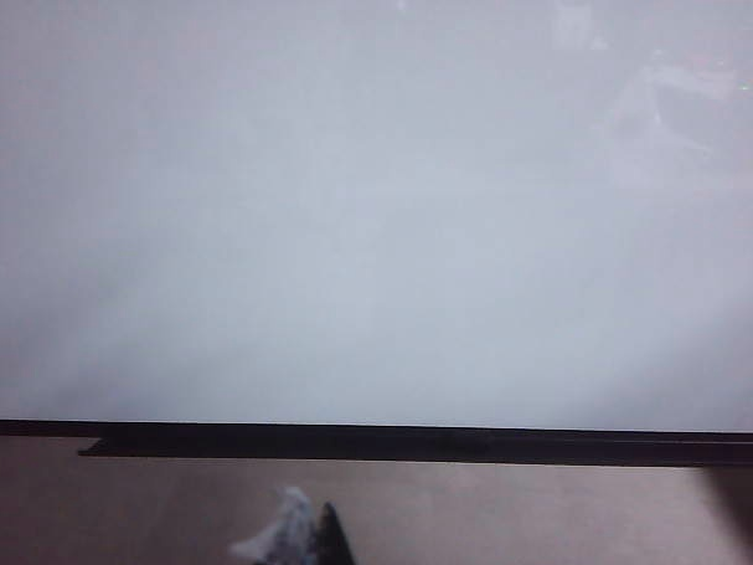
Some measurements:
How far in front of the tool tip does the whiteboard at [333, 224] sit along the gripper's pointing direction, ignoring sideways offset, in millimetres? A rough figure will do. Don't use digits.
three hundred twenty-seven millimetres

